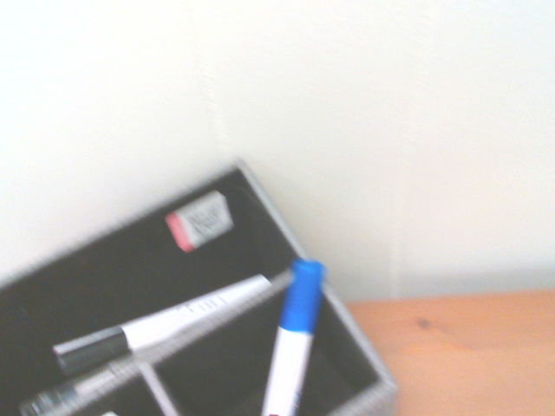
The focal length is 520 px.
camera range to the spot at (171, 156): 0.304 m.
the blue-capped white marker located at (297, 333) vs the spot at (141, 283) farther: The spot at (141, 283).
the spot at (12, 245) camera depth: 0.350 m.
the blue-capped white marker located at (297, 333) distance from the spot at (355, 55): 0.142 m.
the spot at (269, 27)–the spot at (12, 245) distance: 0.227 m.
